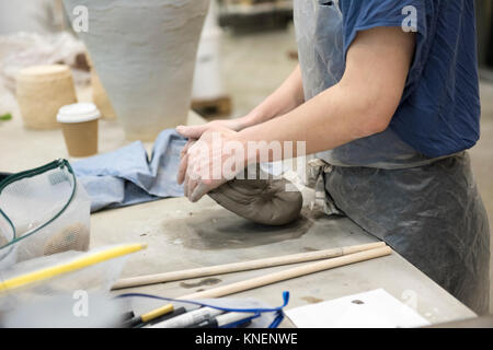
Based on the photo, the length of the paper coffee cup near (x=80, y=128) is estimated at 0.1 m.
Measured from the camera, the closer of the paper coffee cup near (x=80, y=128) and the lump of clay near (x=260, y=199) is the lump of clay.
The blue folded cloth near (x=133, y=173) and the paper coffee cup near (x=80, y=128) are 0.3 m apart.
The true length of the wooden dowel rod near (x=243, y=266), not its pixel size, is 0.4 m.
A straight line from the black pen near (x=224, y=321) to the white cup lid near (x=78, y=113) would be 0.8 m long.
The maximum extent of the white cup lid near (x=78, y=113) is roughly 0.1 m.
